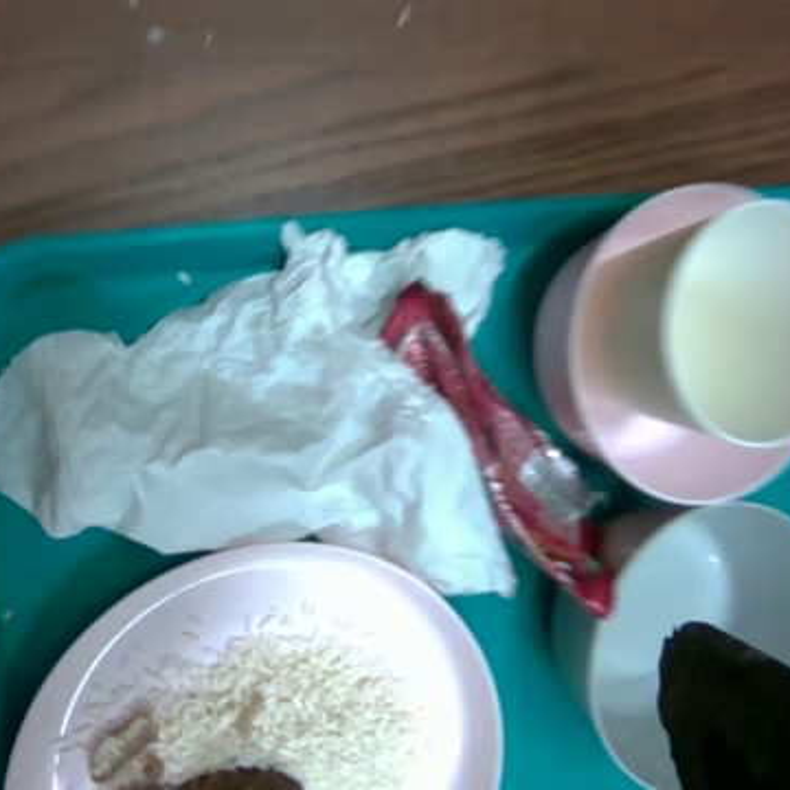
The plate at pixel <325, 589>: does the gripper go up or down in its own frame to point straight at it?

Shift down.

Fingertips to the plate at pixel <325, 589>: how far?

Looks like 181 millimetres.

